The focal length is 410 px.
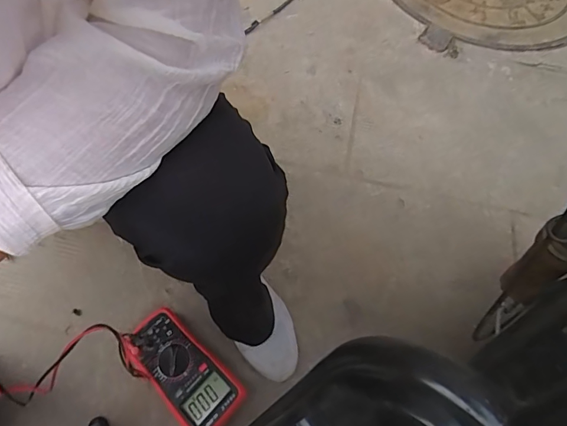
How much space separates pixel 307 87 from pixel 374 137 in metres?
0.186

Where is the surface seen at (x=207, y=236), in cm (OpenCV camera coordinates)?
(-6.5, 2.0, 34.3)

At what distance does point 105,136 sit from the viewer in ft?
0.650

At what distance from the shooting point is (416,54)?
0.949 metres

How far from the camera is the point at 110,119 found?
196mm

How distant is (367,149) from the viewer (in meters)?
0.839

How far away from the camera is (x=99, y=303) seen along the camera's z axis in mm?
659

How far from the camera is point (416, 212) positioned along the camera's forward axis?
31.00 inches

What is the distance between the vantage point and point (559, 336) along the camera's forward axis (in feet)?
1.214

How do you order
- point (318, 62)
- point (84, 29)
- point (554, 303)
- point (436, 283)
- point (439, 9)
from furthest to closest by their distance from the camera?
point (439, 9)
point (318, 62)
point (436, 283)
point (554, 303)
point (84, 29)

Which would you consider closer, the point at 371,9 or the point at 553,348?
the point at 553,348

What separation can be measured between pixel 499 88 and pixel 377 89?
0.289m

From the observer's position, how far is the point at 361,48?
0.960m

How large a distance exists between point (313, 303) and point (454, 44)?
0.721 metres

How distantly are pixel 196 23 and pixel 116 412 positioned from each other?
1.975 ft

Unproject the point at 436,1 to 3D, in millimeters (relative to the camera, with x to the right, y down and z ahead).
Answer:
(395, -547, 1049)

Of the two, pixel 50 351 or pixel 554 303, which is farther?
pixel 50 351

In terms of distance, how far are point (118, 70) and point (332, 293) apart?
1.902 ft

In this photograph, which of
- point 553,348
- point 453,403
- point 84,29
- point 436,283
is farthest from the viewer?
point 436,283

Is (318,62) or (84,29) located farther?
(318,62)

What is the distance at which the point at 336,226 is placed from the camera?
752 mm

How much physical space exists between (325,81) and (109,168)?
77.3 centimetres

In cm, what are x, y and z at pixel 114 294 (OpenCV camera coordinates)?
(-28.2, 13.6, 67.2)
